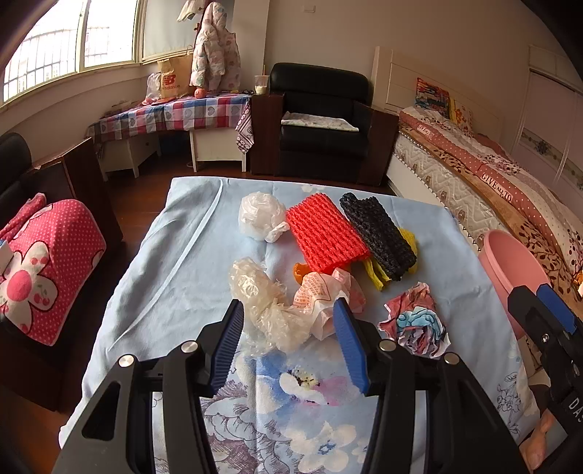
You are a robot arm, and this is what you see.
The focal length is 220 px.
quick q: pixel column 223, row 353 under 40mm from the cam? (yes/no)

no

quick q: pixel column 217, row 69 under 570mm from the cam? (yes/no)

no

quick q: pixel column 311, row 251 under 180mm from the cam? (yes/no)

no

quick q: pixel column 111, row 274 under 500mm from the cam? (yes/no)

no

